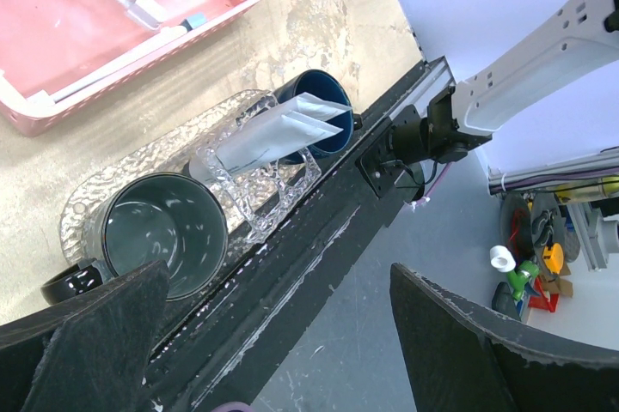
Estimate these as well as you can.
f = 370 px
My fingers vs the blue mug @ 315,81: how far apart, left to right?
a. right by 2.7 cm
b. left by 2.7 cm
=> a.
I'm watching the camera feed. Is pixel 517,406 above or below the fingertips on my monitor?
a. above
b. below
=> b.
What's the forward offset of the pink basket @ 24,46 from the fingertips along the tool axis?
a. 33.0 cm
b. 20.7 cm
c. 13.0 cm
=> b.
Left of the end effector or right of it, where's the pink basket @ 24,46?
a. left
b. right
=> a.
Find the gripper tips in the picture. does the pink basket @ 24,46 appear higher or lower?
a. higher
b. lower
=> a.
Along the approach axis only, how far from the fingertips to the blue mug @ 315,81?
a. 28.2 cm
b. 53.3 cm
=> a.
